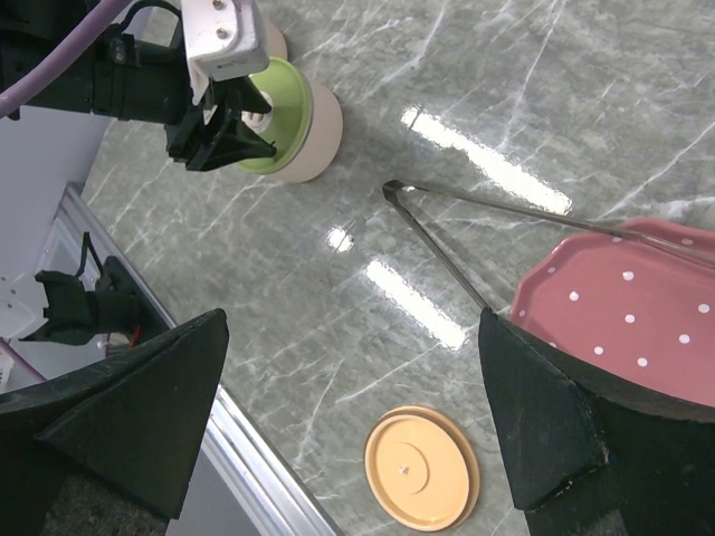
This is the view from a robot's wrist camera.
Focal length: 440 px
Question: Forward gap along the gripper's pointing direction between gripper tips and the beige lid? A rough figure will do.
Answer: 40 mm.

Question: My fingers vs the beige lid: how far apart, left to right? A rough figure will do.
Answer: Right: 56 mm.

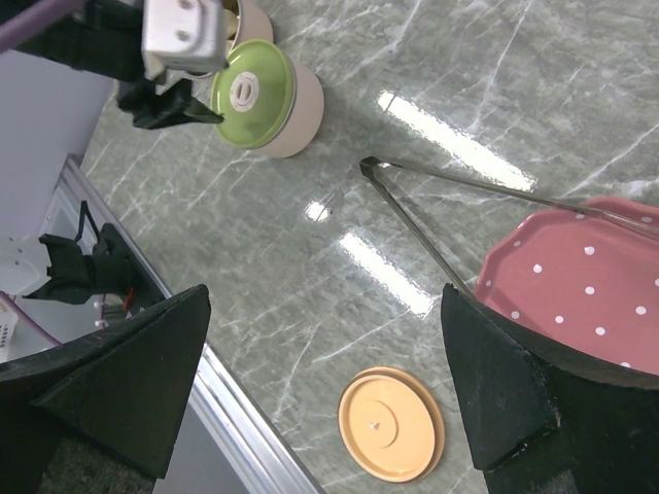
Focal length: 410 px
Question: Forward gap along the gripper's pointing direction between gripper tips and the beige lid? A rough figure will do.
Answer: 45 mm.

Question: My fingers vs the beige lid: how far apart, left to right? A rough figure will do.
Answer: Right: 58 mm.

